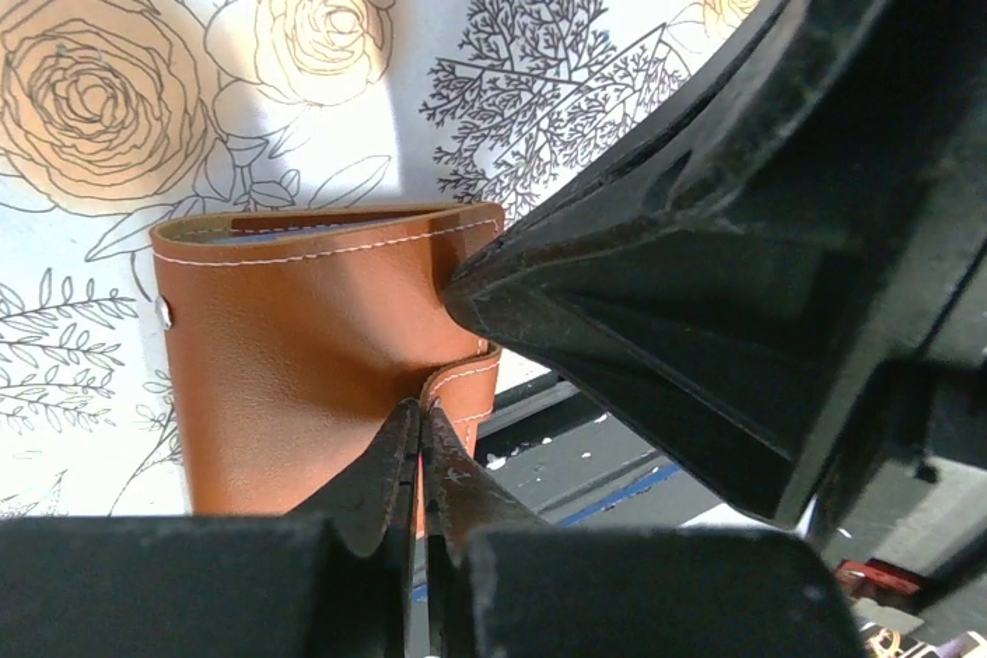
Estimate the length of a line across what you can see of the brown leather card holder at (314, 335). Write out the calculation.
True span ~ 7.9 cm
Edge pixels: (169, 367), (498, 352)
Span in the image = sqrt((498 - 169)**2 + (367 - 352)**2) = 329 px
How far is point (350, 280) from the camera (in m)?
0.12
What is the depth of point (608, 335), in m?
0.10
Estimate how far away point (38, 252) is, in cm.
11.2
